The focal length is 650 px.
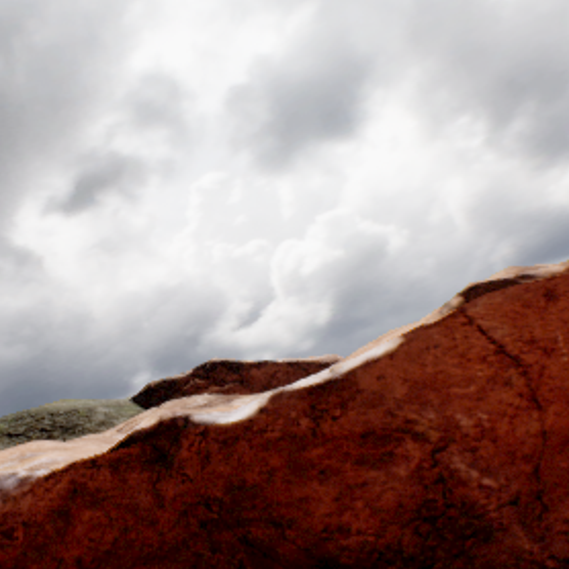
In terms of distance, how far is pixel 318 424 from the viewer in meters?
16.3

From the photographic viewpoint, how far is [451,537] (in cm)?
1720

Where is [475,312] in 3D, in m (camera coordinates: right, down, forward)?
(4.68, 0.75, 18.20)

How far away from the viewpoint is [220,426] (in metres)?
16.7

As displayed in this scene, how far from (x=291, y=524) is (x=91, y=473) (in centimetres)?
539

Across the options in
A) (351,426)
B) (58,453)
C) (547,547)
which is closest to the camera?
(351,426)

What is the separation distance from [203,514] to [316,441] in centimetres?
391

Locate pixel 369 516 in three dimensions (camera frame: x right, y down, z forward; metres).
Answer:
(1.93, 5.73, 16.69)

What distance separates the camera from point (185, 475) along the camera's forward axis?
17.1m

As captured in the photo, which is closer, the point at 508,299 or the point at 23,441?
the point at 508,299

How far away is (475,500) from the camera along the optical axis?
1697 centimetres

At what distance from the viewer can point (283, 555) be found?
694 inches

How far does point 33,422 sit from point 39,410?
220 inches

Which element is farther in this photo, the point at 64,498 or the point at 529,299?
the point at 529,299

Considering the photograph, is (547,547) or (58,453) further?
(58,453)

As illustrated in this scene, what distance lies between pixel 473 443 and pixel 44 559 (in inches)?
458

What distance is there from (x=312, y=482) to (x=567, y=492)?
649 cm

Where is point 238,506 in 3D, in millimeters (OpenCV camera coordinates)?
(-1305, 5869, 17195)

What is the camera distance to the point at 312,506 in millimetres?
16741

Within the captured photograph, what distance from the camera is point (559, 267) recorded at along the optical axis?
19984 mm

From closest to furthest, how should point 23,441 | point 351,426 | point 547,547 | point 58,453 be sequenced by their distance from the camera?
1. point 351,426
2. point 547,547
3. point 58,453
4. point 23,441

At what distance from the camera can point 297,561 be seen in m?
17.6

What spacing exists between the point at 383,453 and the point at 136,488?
649cm
